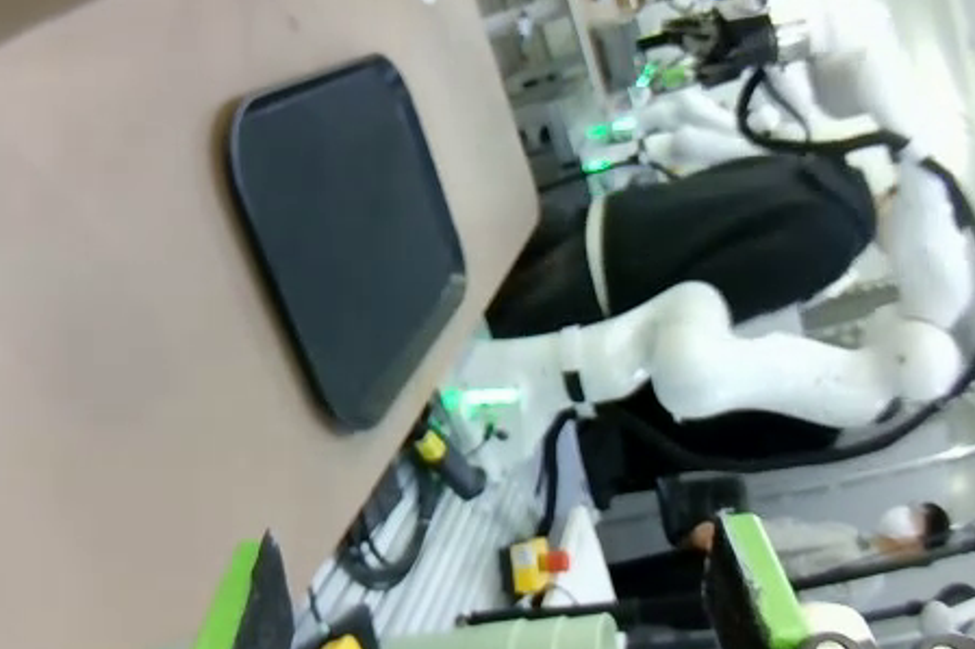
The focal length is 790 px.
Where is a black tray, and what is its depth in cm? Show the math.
Location: (333, 172)
Opposite edges: (301, 82), (403, 387)
Span in the image = √((403 - 301)² + (387 - 82)²) = 322 px
Physical span ≈ 26.5 cm
Distance = focal length · physical span / span in the image = 790 · 26.5 / 322 = 65.0 cm
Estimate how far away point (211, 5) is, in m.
0.531
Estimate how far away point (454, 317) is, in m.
0.826
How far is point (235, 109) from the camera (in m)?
0.518
